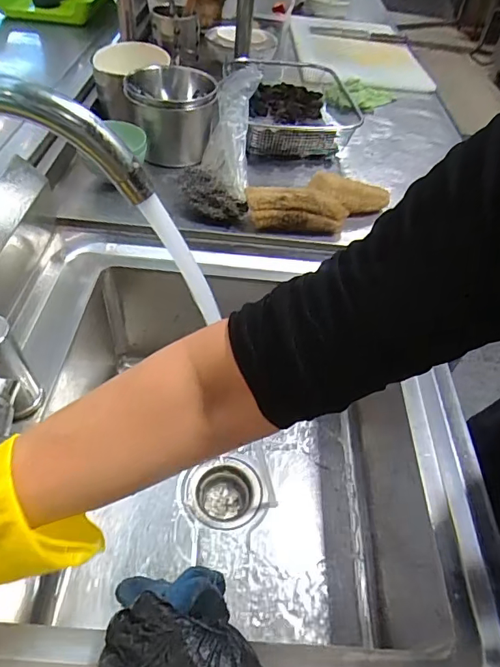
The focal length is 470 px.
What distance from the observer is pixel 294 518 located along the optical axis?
68.6cm

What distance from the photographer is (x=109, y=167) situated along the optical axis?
0.30 m

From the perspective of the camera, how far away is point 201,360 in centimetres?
28.3

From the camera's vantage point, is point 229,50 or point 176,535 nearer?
point 176,535

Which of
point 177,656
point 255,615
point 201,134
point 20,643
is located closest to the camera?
point 177,656

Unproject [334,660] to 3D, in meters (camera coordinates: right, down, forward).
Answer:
(0.069, 0.264, 0.382)

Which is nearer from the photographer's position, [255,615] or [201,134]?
[255,615]

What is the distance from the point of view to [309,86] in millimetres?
1213

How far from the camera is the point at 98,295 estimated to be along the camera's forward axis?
2.389 ft

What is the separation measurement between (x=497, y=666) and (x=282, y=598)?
0.29 metres

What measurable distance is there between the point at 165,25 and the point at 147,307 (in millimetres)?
635

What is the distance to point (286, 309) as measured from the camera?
0.875 feet

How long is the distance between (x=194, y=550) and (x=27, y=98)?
57.1cm

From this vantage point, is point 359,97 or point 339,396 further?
point 359,97

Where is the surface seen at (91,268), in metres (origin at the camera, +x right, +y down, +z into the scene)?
(-0.238, -0.098, 0.710)

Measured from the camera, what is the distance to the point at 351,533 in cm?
67.3

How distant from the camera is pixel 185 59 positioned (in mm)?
1050

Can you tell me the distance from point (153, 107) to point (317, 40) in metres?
0.87

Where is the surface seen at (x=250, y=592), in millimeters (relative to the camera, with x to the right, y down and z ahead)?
(1, 336, 613)

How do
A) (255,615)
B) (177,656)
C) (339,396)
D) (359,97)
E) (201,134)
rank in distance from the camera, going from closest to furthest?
(339,396) → (177,656) → (255,615) → (201,134) → (359,97)

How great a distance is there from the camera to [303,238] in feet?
2.43

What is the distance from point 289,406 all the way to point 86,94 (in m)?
0.93

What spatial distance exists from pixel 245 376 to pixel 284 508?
1.580ft
